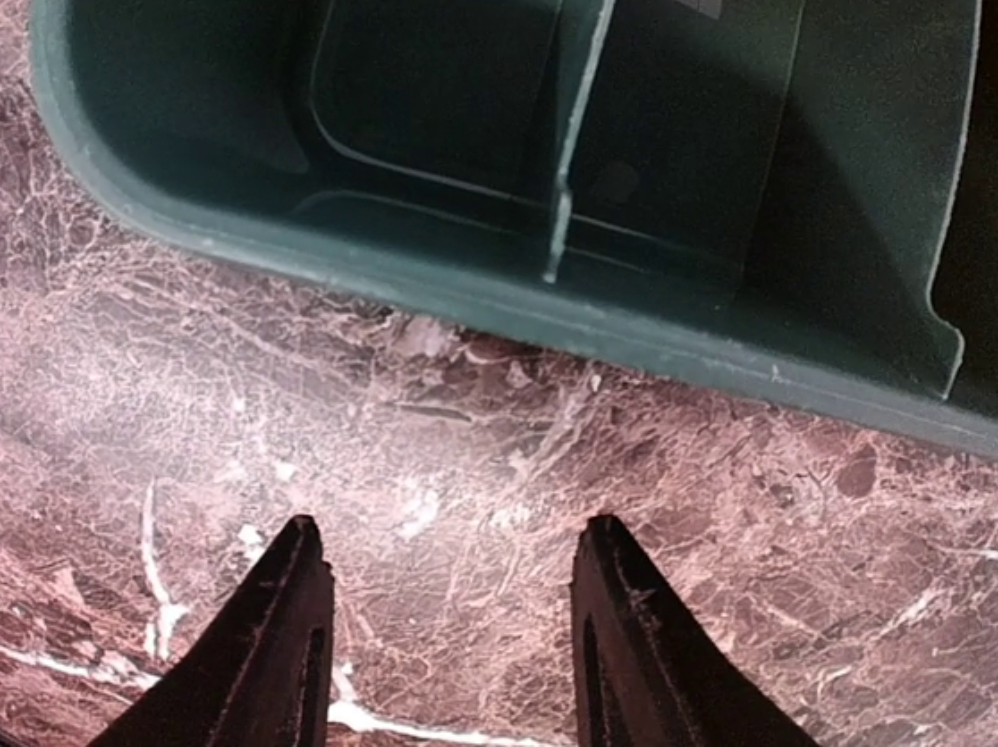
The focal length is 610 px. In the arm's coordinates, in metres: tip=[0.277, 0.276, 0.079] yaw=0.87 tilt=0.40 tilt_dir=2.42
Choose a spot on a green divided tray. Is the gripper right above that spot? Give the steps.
Green divided tray: pixel (664, 131)
Where the gripper would land: (455, 386)
Error right in the image ≈ 0.049 m
Error up in the image ≈ 0.063 m
Image right, in the arm's axes = (cos(yaw), sin(yaw)) = (cos(0.87), sin(0.87)) = (0.645, 0.764)
Image up, in the arm's axes = (-sin(yaw), cos(yaw)) = (-0.764, 0.645)
Move = error right * image right + error up * image up = 0.049 * (0.645, 0.764) + 0.063 * (-0.764, 0.645) = (-0.017, 0.078) m
New position = tip + move = (0.277, 0.276) + (-0.017, 0.078) = (0.260, 0.354) m
Length of the move = sqrt((-0.017)^2 + 0.078^2) = 0.080 m
Lined up (within 0.02 m)? 0.080 >= 0.02, so no
